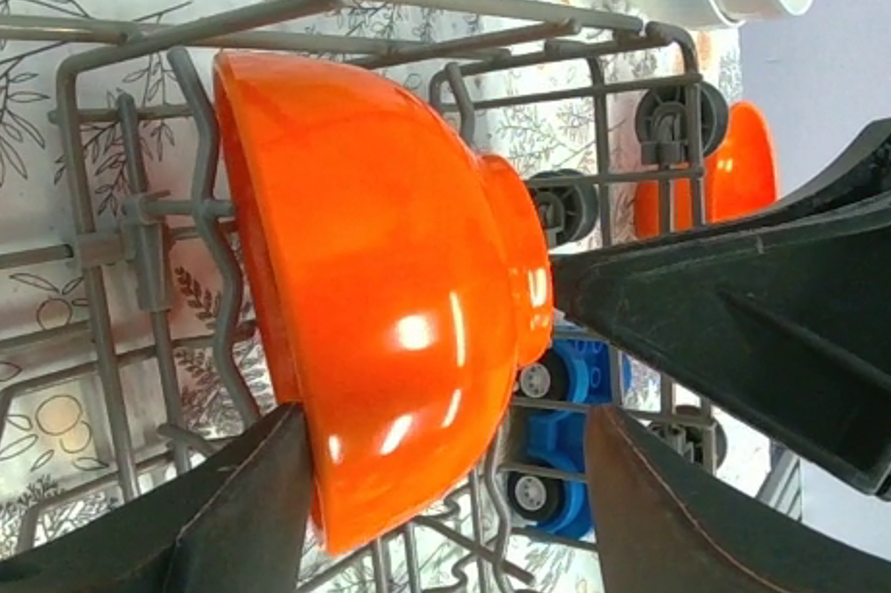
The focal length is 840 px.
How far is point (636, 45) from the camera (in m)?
0.26
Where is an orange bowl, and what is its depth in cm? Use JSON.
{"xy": [390, 223], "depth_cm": 15.0}
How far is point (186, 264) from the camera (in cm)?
22.7
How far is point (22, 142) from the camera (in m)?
0.19
